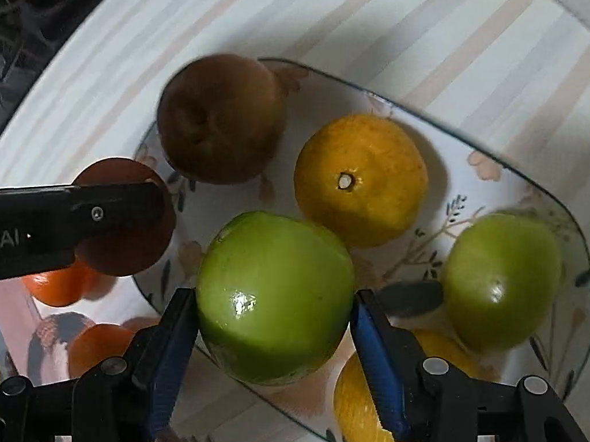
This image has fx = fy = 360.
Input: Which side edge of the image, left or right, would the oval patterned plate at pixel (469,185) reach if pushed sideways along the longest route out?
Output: left
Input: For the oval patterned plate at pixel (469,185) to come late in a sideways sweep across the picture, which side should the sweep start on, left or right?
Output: left
